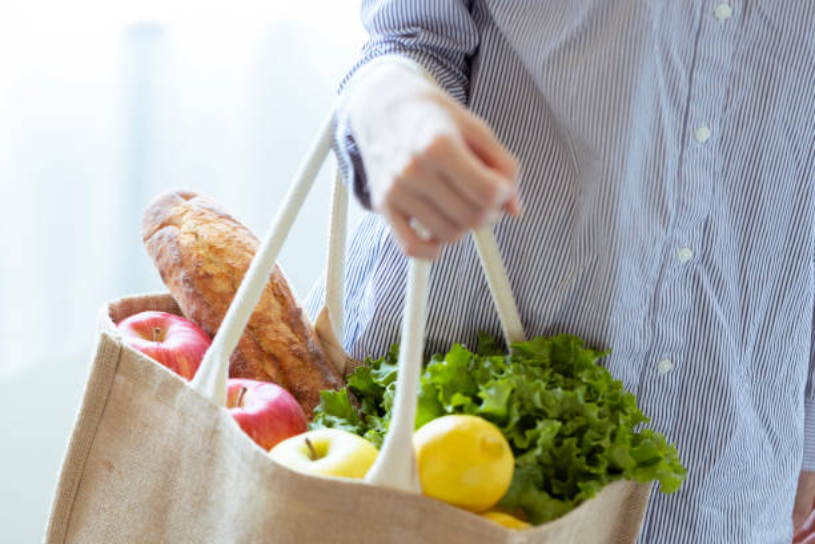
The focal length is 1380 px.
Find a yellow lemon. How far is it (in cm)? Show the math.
Pixel: (464, 462)
Endpoints: (417, 431), (506, 488)
Size in the image = √((506 - 417)² + (488 - 431)²) = 106 px
Real size ≈ 7.0 cm
Depth = focal length × real size / size in the image = 1380 × 7.0 / 106 = 91.1 cm
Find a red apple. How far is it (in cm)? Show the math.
Pixel: (167, 340)
Endpoints: (121, 320), (203, 356)
Size in the image = √((203 - 121)² + (356 - 320)²) = 90 px
Real size ≈ 7.2 cm
Depth = focal length × real size / size in the image = 1380 × 7.2 / 90 = 110.4 cm
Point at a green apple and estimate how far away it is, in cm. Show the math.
Pixel: (326, 454)
Endpoints: (271, 451), (376, 456)
Size in the image = √((376 - 271)² + (456 - 451)²) = 105 px
Real size ≈ 7.4 cm
Depth = focal length × real size / size in the image = 1380 × 7.4 / 105 = 97.3 cm
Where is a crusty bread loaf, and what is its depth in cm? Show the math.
Pixel: (215, 282)
Endpoints: (156, 199), (318, 402)
Size in the image = √((318 - 156)² + (402 - 199)²) = 260 px
Real size ≈ 21.6 cm
Depth = focal length × real size / size in the image = 1380 × 21.6 / 260 = 114.6 cm
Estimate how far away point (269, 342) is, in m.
1.139
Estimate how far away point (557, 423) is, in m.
0.968
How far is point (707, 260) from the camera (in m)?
1.090
